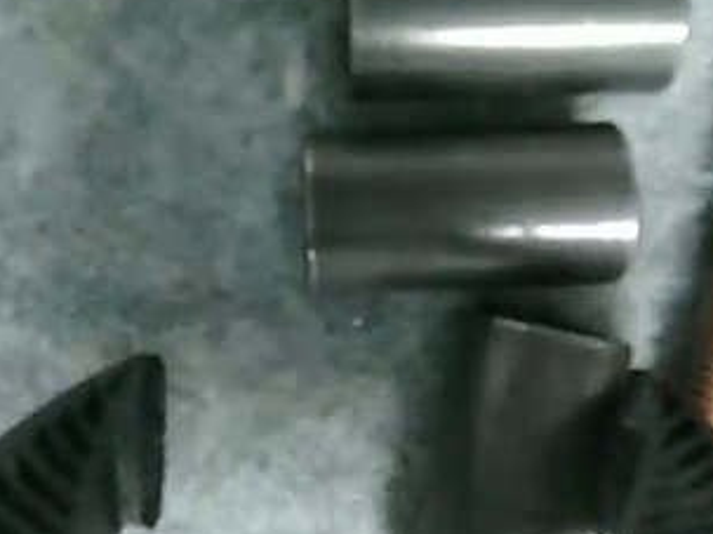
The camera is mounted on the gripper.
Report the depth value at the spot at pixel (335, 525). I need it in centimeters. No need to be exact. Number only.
13
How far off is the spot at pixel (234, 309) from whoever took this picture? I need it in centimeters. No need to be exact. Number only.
12
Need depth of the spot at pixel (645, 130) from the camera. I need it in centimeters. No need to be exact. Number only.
12
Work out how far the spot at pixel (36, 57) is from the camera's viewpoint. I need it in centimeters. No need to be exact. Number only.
12
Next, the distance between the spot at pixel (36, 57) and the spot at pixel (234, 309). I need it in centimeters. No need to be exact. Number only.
4
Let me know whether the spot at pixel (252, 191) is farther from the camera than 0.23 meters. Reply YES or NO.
NO
